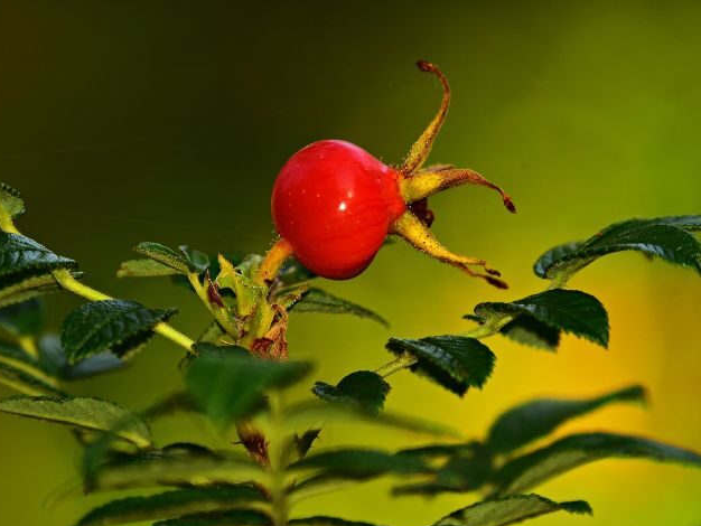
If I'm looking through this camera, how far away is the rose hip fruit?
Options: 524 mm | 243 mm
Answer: 243 mm
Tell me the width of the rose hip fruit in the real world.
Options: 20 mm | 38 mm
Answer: 20 mm
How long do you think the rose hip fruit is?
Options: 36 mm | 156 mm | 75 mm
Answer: 36 mm
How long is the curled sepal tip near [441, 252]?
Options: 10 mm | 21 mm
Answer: 21 mm
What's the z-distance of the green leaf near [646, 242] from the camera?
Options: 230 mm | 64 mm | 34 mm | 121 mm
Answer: 230 mm
